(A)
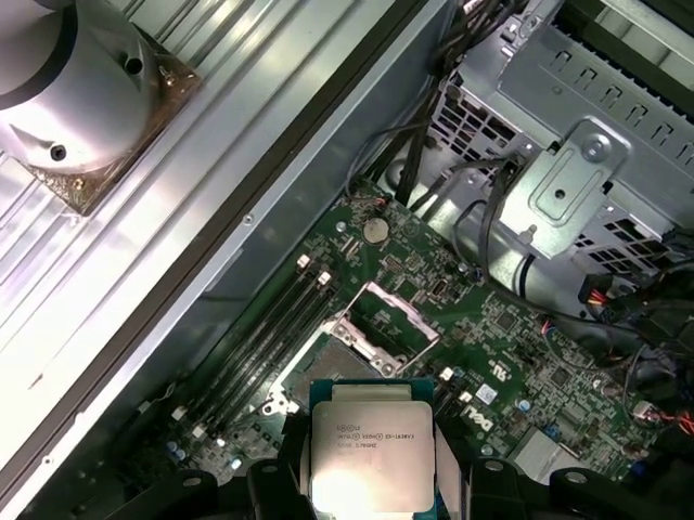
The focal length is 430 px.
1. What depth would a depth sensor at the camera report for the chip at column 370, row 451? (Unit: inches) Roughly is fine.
6 inches.
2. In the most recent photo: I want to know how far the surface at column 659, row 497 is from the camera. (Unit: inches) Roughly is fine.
Roughly 11 inches from the viewpoint.
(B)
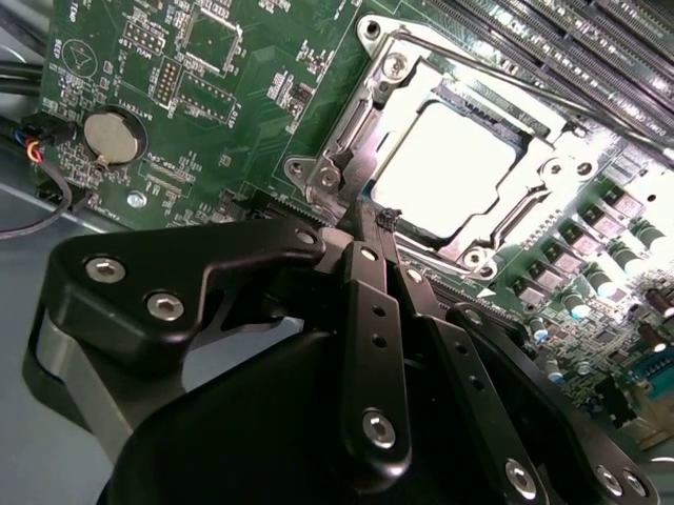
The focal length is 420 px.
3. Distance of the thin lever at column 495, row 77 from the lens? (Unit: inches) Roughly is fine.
Somewhere near 5 inches.
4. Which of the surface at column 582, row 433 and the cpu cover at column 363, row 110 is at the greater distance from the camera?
It's the cpu cover at column 363, row 110.
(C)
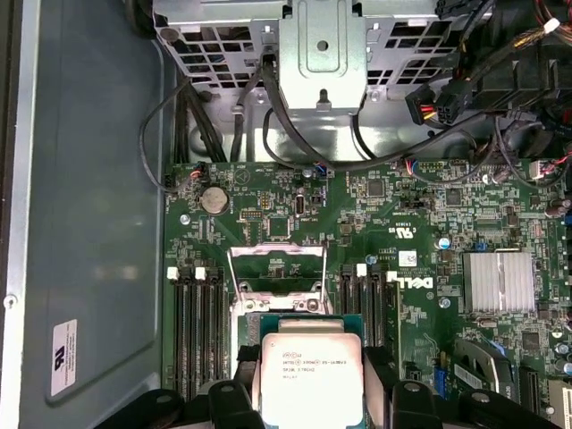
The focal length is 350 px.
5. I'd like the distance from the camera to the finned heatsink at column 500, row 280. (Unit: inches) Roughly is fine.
I'd say 10 inches.
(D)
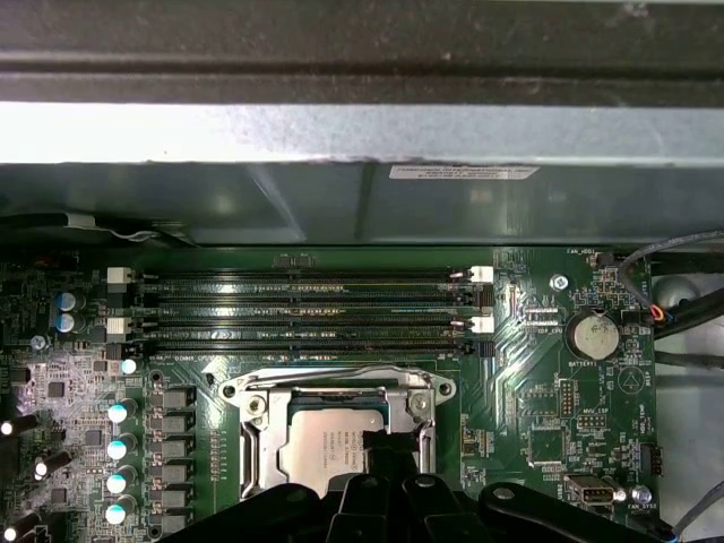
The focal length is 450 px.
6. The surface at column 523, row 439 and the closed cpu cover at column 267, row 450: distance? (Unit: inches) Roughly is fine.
About 4 inches, straight-line.
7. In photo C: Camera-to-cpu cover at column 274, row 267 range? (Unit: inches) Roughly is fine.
I'd say 11 inches.
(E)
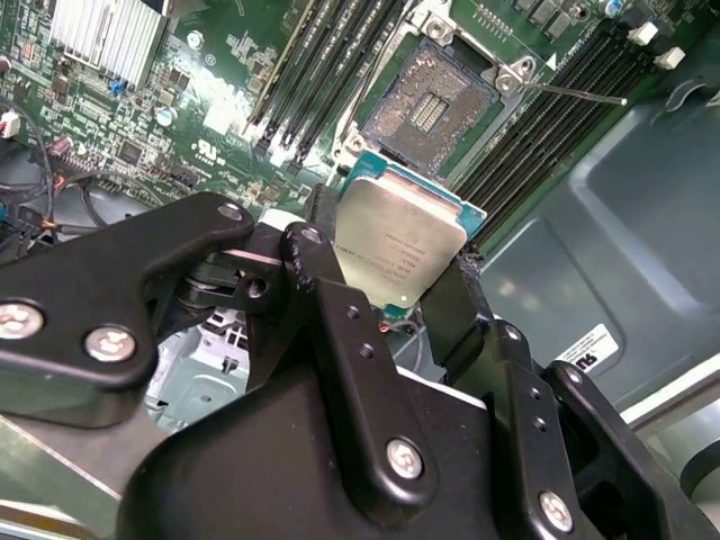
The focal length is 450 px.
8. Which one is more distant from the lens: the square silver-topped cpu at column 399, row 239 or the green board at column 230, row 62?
The green board is further away.
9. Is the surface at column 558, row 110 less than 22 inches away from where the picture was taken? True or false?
true
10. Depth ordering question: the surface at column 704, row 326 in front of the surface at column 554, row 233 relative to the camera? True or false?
true
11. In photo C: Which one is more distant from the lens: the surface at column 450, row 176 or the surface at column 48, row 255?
The farther one is the surface at column 450, row 176.
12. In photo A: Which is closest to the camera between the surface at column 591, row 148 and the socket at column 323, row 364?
The surface at column 591, row 148.
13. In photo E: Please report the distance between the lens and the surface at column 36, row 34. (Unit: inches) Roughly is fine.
9 inches, roughly.
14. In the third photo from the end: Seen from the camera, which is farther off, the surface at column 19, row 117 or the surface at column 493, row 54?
The surface at column 493, row 54 sits farther back.
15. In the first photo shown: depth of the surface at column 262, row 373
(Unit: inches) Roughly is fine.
Looks like 13 inches.
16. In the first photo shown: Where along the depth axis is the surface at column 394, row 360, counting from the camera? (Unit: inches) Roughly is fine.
About 13 inches.
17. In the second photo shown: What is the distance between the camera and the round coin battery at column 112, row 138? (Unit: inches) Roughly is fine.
It's roughly 6 inches from the lens.
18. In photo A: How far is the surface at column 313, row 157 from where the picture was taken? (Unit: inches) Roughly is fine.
Somewhere near 8 inches.
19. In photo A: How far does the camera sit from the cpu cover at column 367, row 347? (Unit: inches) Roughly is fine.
It's 13 inches away.
